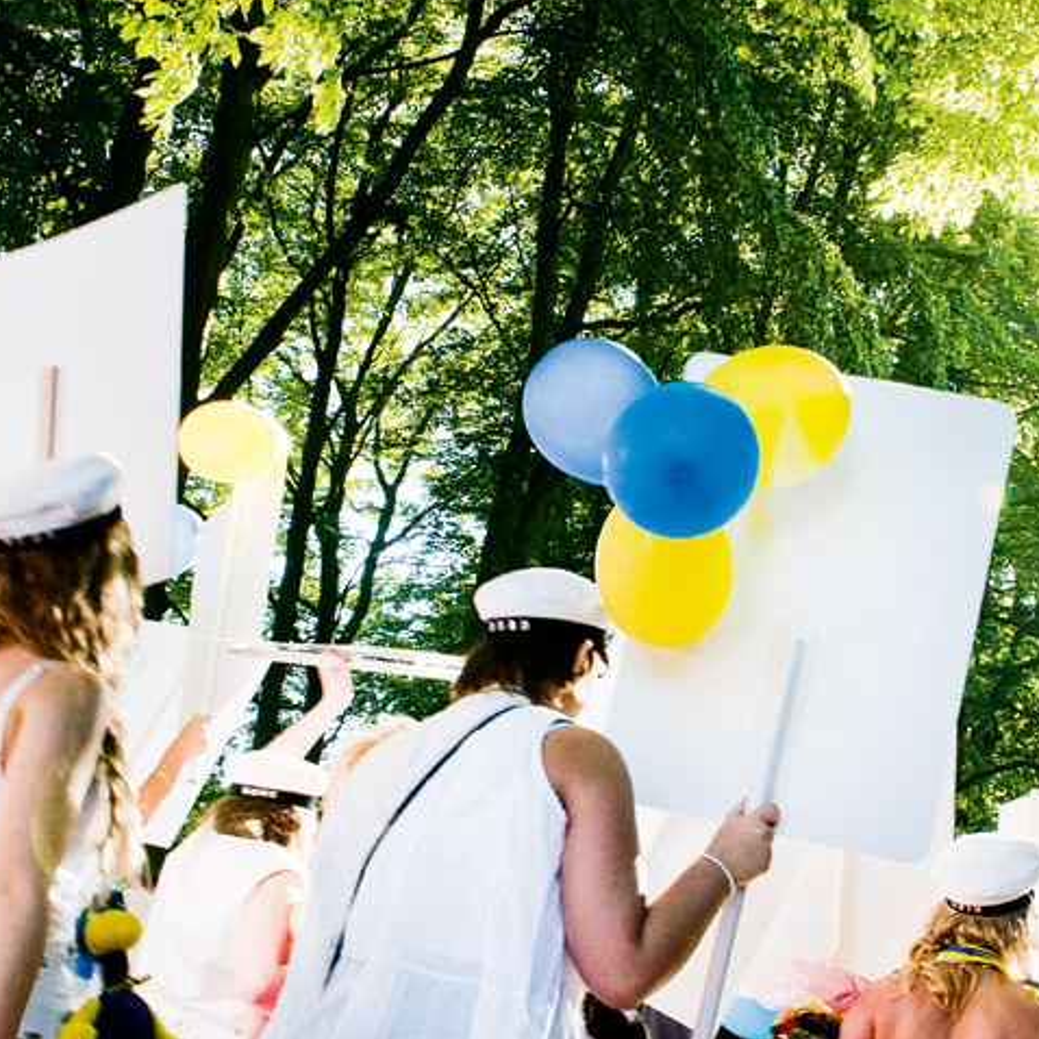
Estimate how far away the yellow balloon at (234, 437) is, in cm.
716.8
